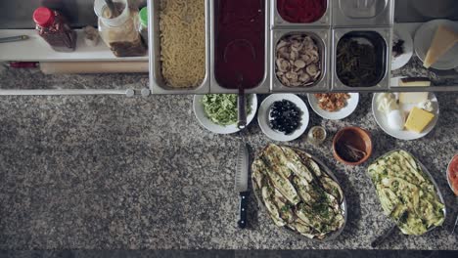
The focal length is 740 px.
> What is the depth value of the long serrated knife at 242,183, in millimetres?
approx. 2408 millimetres
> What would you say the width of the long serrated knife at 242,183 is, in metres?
approx. 0.038 metres
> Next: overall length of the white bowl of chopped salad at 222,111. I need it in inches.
approx. 7.9 inches
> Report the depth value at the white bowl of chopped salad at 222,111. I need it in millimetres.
approx. 2397 millimetres
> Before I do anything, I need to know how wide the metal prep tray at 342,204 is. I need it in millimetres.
approx. 248 millimetres
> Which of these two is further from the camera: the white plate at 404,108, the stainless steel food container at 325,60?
the white plate
